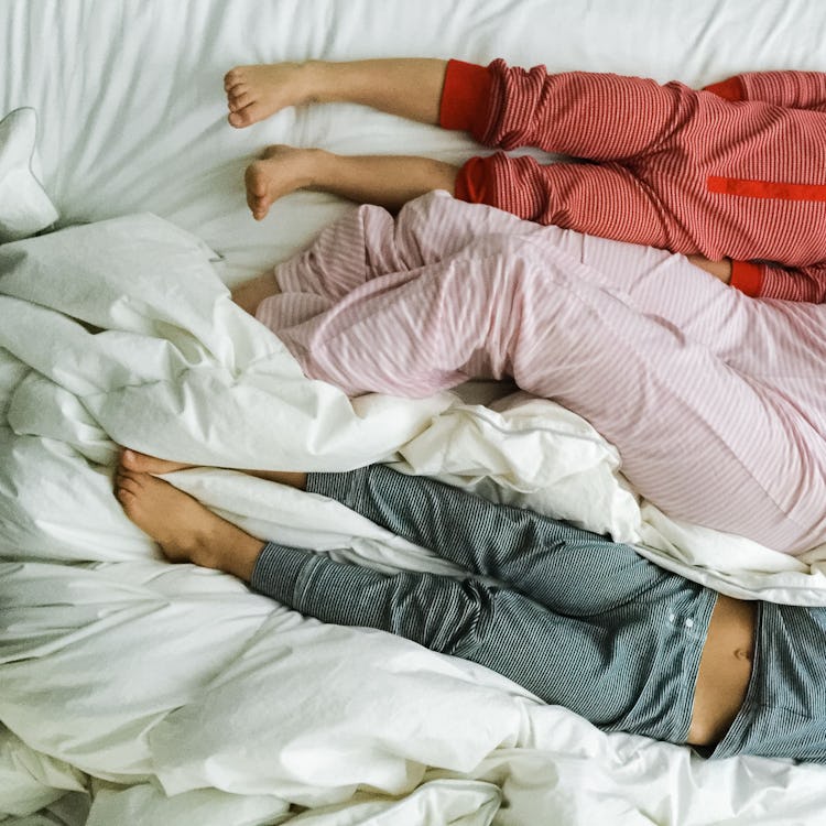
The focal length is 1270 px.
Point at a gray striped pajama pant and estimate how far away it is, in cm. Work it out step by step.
Location: (525, 618)
Endpoints: (271, 542), (697, 664)
Span in the image = √((697 - 271)² + (664 - 542)²) = 443 px
True span ≈ 50.0 cm
Distance from the camera = focal length × true span / span in the image = 1270 × 50.0 / 443 = 143.3 cm
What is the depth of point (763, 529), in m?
1.47
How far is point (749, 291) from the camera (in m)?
1.61
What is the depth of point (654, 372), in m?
1.42
